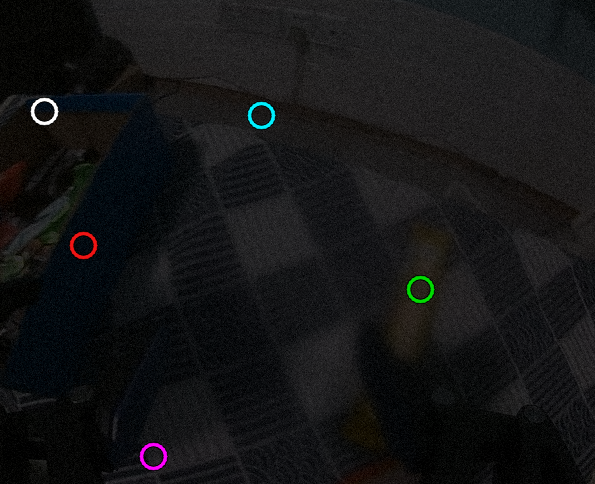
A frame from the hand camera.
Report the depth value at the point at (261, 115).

96.1 centimeters

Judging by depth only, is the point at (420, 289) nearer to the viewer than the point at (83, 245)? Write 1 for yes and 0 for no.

0

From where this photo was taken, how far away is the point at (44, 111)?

34.0 centimeters

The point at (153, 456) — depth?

23.2 centimeters

